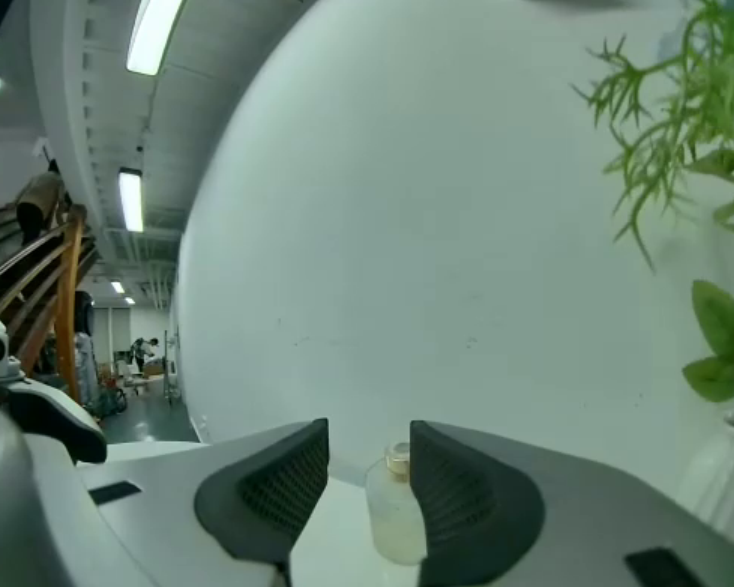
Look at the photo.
The point at column 413, row 153 is how far from the camera?
approximately 220 mm
depth of the point at column 224, row 254
approximately 770 mm
How far into the scene is the point at column 351, row 337, counting from the camera?
approximately 272 mm
How far is the point at column 276, row 182 from where the picture was taken?
approximately 467 mm
So how far away from us is the point at column 464, row 307 in this picture?
approximately 180 mm
Which is closest to the camera between the point at column 490, row 257 and the point at column 275, row 110?
the point at column 490, row 257
